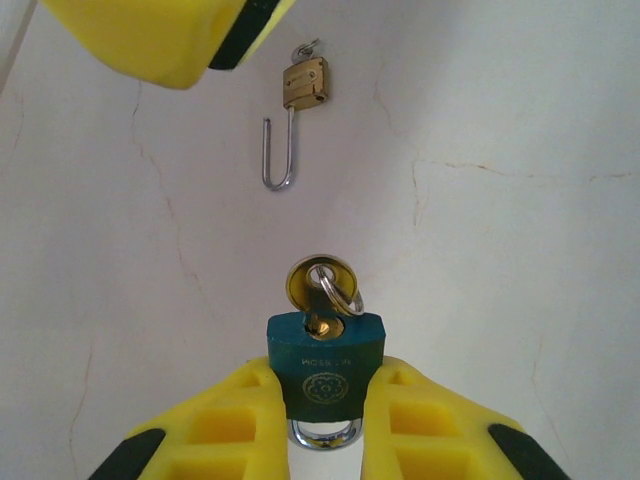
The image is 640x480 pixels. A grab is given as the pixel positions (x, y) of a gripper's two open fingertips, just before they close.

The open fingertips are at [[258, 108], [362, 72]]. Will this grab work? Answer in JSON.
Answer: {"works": true}

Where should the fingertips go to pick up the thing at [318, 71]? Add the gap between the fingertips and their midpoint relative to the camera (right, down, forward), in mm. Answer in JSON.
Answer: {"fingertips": [[274, 95], [345, 77]], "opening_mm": 51, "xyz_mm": [-8, -97, 250]}

